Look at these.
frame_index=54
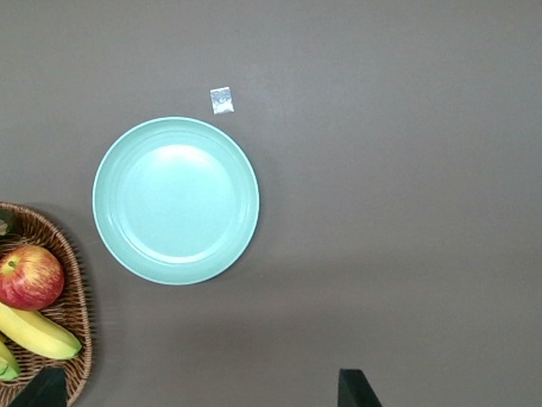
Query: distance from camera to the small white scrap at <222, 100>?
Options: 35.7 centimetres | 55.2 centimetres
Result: 55.2 centimetres
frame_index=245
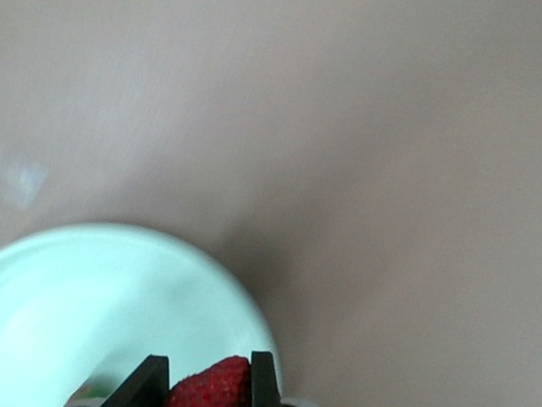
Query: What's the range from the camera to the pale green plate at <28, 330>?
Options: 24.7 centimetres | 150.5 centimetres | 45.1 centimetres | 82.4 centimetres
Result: 24.7 centimetres
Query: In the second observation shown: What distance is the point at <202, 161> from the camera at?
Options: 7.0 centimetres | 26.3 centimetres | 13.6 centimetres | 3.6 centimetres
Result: 26.3 centimetres
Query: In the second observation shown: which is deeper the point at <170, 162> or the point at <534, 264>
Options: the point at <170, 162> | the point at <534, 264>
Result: the point at <534, 264>
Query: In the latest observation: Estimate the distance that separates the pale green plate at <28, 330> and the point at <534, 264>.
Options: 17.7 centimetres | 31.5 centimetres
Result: 31.5 centimetres
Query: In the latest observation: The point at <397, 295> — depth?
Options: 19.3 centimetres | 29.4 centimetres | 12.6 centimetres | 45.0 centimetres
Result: 29.4 centimetres
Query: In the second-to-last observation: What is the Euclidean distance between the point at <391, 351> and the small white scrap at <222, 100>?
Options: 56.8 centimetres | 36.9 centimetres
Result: 36.9 centimetres
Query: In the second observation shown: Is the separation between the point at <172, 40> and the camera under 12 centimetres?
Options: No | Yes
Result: No
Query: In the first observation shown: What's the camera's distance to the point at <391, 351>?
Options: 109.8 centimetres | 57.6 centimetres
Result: 57.6 centimetres
